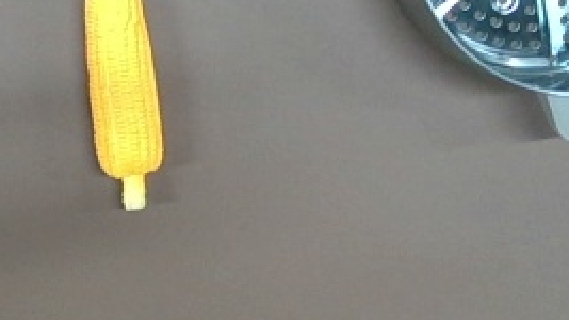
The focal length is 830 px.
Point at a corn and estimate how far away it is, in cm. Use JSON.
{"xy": [124, 84], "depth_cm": 59.4}
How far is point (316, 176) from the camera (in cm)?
64.9
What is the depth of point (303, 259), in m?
0.662
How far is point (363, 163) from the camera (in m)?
0.647
